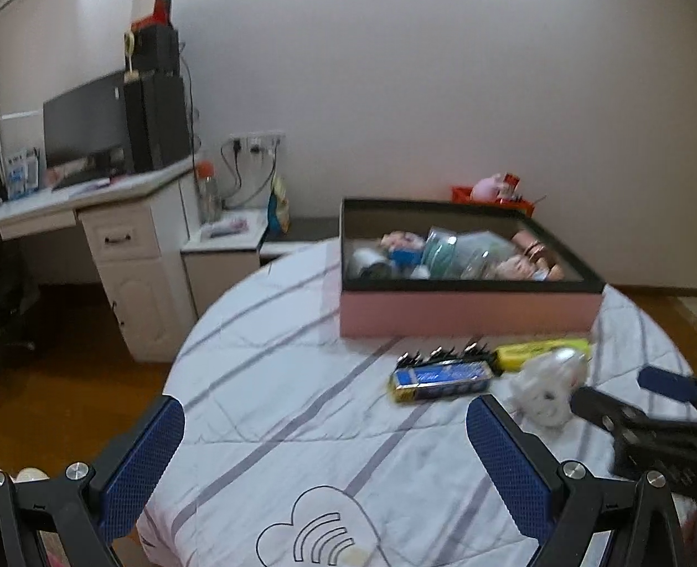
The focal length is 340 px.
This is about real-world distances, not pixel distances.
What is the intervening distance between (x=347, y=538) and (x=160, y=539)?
0.389 feet

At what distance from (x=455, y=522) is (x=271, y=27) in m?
1.539

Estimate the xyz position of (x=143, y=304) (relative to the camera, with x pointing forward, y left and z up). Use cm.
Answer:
(107.0, 73.7, -7.0)

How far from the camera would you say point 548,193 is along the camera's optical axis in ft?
4.805

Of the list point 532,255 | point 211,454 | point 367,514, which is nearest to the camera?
point 367,514

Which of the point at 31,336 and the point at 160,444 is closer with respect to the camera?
the point at 160,444

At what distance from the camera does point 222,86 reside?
1186 mm

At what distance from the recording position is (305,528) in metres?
0.147

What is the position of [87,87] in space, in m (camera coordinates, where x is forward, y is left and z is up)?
(0.961, 1.091, 0.869)

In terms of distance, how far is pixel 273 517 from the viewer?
151 millimetres

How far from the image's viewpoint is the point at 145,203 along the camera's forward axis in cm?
89.1

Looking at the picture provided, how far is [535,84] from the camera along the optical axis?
1.206 meters

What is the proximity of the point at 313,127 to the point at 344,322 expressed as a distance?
122.5 centimetres

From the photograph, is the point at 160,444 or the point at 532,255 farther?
the point at 532,255

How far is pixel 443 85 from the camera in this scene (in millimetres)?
1231

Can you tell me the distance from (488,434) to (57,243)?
2.294m

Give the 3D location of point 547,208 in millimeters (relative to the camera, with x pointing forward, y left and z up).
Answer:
(1500, -1020, 389)

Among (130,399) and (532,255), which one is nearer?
(532,255)

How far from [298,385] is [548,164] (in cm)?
167.8

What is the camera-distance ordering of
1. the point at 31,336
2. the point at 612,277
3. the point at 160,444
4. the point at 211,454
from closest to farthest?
the point at 160,444, the point at 211,454, the point at 31,336, the point at 612,277

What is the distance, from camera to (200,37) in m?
1.063

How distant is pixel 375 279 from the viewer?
276mm

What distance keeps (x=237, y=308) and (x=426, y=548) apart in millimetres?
271
